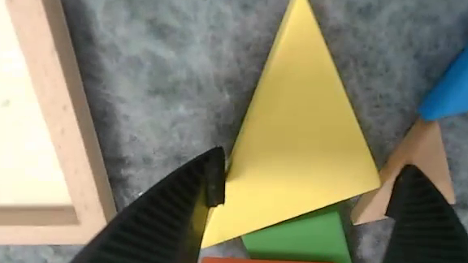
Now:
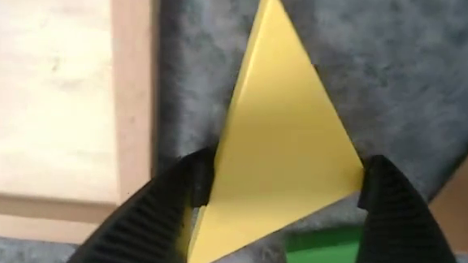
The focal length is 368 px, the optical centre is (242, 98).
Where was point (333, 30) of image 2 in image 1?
[239, 21]
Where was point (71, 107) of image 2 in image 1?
[12, 124]
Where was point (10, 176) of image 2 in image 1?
out of view
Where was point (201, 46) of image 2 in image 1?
[119, 53]
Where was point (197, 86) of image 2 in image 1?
[123, 91]
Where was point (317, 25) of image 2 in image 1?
[222, 18]
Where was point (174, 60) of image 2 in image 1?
[95, 69]
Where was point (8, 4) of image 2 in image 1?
out of view
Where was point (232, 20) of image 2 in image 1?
[139, 24]
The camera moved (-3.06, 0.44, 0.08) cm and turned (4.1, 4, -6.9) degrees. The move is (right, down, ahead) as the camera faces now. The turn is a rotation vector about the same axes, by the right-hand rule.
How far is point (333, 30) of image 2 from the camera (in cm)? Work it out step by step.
Match in image 1: (239, 21)
Lens distortion: small
Without the rotation = (239, 21) rotated by (-4.1, -4, 6.9) degrees = (221, 47)
Parallax in x = 221 - 333 = -112 px
Pixels from centre = 221 - 242 = -21 px
Depth = (focal length × move right - pixels from centre × move ahead) / parallax = (368 × (-3.06) - (-21) × 0.08) / (-112) = (-1126.08 - (-1.68)) / (-112) = -1124.4 / (-112) = 10.0 cm
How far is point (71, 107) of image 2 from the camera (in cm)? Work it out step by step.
Match in image 1: (12, 124)
Lens distortion: small
Without the rotation = (12, 124) rotated by (-4.1, -4, 6.9) degrees = (-30, 121)
Parallax in x = -30 - 71 = -101 px
Pixels from centre = -30 - 242 = -272 px
Depth = (focal length × move right - pixels from centre × move ahead) / parallax = (368 × (-3.06) - (-272) × 0.08) / (-101) = (-1126.08 - (-21.76)) / (-101) = -1104.32 / (-101) = 10.9 cm
